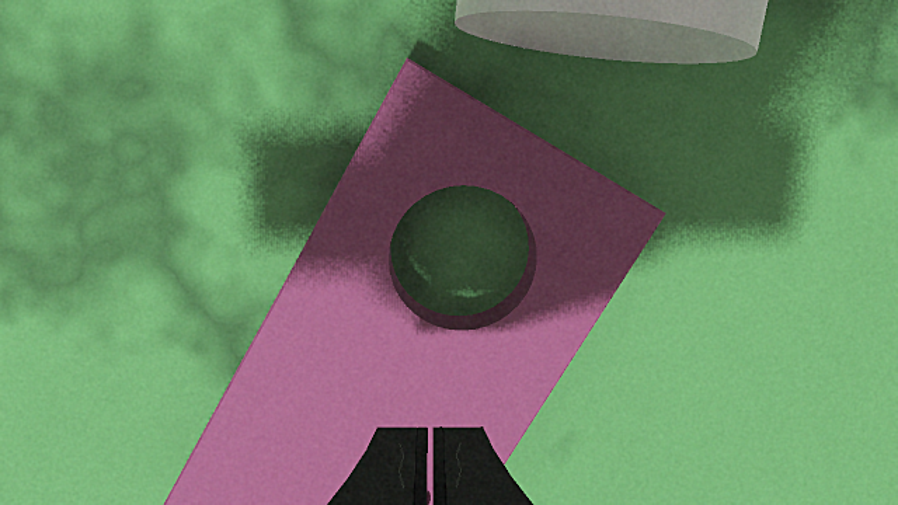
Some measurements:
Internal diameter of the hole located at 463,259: 30 millimeters
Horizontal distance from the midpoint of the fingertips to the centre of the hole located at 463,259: 25 millimeters
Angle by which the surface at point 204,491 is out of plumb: 90 deg
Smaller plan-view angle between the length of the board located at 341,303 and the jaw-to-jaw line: 60 deg
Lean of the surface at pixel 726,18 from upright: 64 deg
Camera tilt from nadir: 12 deg
